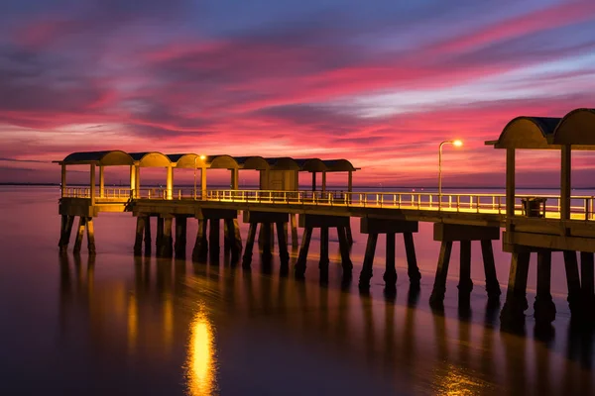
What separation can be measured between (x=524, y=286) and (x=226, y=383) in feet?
42.9

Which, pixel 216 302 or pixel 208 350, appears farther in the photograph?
pixel 216 302

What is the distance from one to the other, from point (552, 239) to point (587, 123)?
446 centimetres

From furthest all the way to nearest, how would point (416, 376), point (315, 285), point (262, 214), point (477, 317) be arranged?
point (262, 214), point (315, 285), point (477, 317), point (416, 376)

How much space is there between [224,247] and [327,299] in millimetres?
23665

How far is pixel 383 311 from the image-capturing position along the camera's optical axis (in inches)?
1330

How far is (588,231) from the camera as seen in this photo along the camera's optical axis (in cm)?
2561

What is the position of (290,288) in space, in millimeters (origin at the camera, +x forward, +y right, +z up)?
(40094, -411, -5012)

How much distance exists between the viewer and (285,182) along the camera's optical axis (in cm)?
6131

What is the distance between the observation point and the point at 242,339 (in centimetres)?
2839

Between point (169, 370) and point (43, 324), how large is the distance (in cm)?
1034

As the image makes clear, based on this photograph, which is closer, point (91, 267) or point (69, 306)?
point (69, 306)

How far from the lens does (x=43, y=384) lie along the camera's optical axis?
23250 millimetres

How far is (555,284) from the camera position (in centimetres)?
4388

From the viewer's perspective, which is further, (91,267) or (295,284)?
(91,267)

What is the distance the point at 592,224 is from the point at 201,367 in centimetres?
1440

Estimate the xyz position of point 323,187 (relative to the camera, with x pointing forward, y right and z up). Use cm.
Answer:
(6719, 243, 96)

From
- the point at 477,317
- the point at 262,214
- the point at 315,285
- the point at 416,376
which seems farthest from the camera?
the point at 262,214

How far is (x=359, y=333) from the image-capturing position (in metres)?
29.4

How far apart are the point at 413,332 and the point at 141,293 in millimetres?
16208

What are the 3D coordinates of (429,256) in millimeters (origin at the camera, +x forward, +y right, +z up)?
(61625, 11240, -5009)

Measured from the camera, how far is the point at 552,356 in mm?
25719

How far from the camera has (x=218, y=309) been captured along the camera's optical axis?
3438 centimetres
